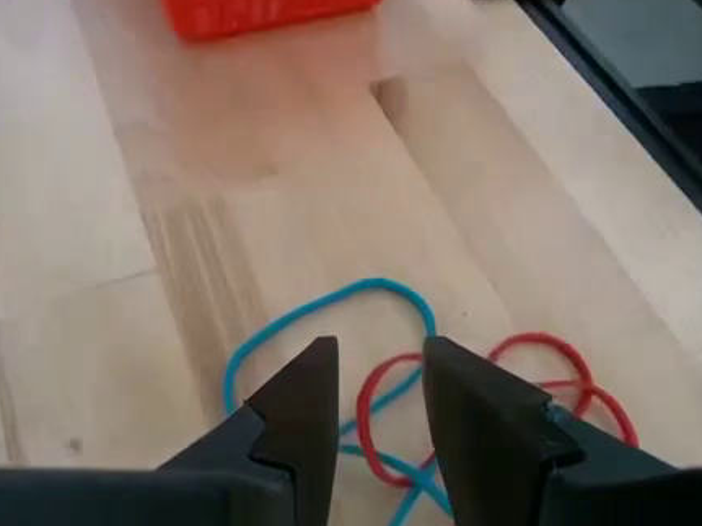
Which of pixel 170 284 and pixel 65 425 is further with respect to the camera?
pixel 170 284

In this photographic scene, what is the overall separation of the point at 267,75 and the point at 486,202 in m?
0.09

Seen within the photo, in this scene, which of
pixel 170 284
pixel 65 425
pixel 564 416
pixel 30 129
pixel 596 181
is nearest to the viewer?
pixel 564 416

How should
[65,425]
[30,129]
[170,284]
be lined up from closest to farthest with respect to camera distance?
[65,425]
[170,284]
[30,129]

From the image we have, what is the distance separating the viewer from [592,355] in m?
0.16

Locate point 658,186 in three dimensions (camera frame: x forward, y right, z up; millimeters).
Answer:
(198, 113, 28)

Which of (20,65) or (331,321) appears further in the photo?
(20,65)

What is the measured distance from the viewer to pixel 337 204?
0.17 meters

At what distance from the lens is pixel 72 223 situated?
0.518 ft

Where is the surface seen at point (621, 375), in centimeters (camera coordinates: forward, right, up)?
(15.7, 8.0, -3.3)

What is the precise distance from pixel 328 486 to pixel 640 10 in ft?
6.27

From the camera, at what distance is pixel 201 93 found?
0.19m

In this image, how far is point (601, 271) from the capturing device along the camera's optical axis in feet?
0.57

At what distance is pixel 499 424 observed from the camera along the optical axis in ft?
0.23

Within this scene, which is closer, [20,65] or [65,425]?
[65,425]

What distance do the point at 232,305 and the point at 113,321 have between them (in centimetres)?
3.3

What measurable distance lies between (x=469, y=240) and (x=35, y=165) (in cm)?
14.3

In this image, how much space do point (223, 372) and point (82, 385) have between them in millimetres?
37

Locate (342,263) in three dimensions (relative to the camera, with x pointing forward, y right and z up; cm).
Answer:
(16.3, -0.3, 0.0)

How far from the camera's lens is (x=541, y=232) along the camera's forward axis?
7.08 inches

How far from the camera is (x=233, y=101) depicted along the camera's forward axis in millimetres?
191

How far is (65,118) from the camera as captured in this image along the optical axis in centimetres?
17.8

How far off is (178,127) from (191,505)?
16.8 centimetres
